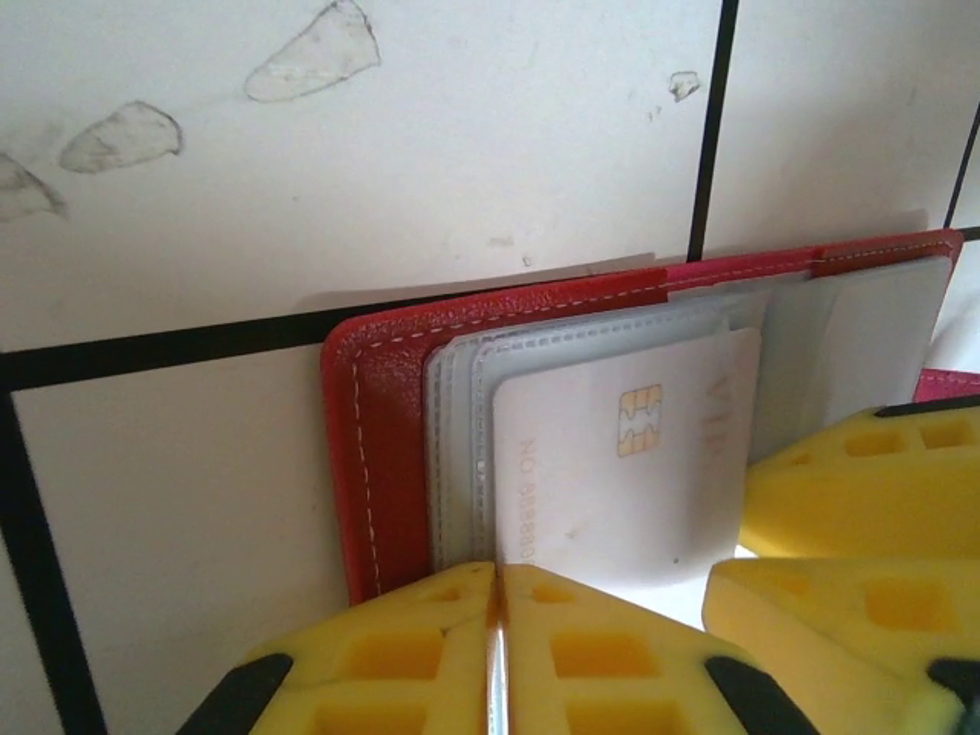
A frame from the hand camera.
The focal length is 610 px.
Do the fingers need to come up or go down in the wrist cam's view to aim at the pale credit card? Format: JSON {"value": "up"}
The pale credit card, relative to the gripper: left side or right side? Format: JSON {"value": "right"}
Before grasping the small red folding card holder at (x=372, y=366), what lateral and vertical alignment move is needed, in m? Roughly is fine. Format: JSON Positive means right and up. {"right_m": -0.02, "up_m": 0.04}
Along the viewing direction, how far away is the pale credit card, in m? Roughly is fine. Format: JSON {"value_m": 0.10}
Can you tell how far the small red folding card holder at (x=372, y=366) is from the camera, in m? Roughly is fine. Format: JSON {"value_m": 0.07}
